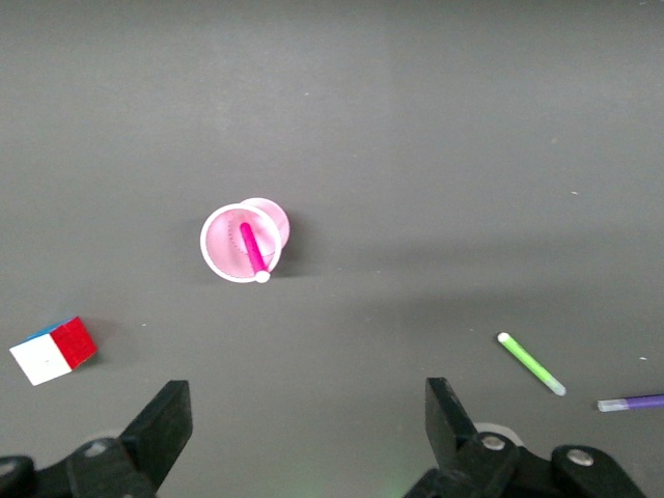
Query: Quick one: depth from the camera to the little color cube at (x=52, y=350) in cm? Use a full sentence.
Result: In this image, the depth of the little color cube at (x=52, y=350) is roughly 53.0 centimetres.
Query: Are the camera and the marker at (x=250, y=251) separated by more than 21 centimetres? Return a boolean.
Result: True
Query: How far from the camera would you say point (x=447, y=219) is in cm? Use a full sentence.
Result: Seen from the camera, point (x=447, y=219) lies at a depth of 53.4 centimetres.
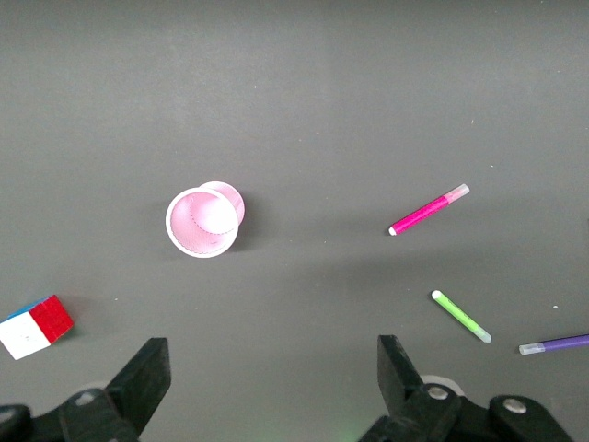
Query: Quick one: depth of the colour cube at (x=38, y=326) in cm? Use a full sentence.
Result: In this image, the depth of the colour cube at (x=38, y=326) is roughly 51.8 centimetres.
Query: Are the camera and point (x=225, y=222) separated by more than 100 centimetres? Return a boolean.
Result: False
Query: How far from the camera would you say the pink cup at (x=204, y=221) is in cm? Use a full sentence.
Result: Seen from the camera, the pink cup at (x=204, y=221) lies at a depth of 53.7 centimetres.
